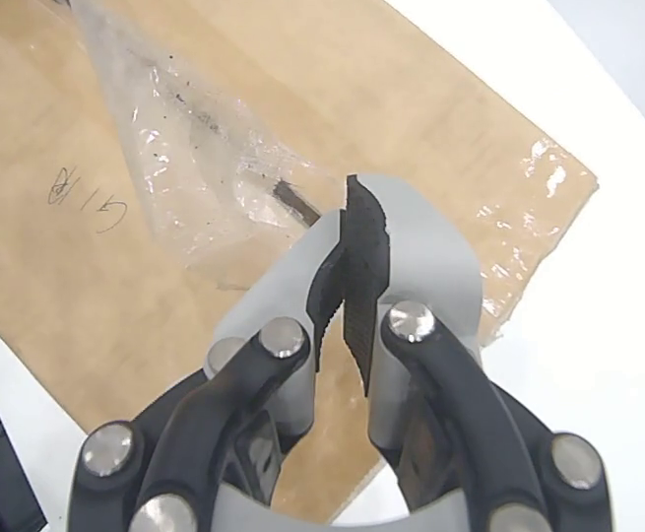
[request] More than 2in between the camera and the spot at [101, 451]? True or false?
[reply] True.
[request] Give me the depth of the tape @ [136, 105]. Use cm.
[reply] From the lens, the tape @ [136, 105] is about 21cm away.
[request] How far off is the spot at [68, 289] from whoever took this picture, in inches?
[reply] The distance between the lens and the spot at [68, 289] is 8in.
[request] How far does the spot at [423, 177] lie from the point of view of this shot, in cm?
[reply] Along the camera's viewing axis, the spot at [423, 177] is 22cm out.
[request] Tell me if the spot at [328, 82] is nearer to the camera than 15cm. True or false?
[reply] False.
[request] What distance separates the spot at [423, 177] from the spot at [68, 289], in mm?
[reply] Measured point to point, the spot at [423, 177] and the spot at [68, 289] are 164mm apart.
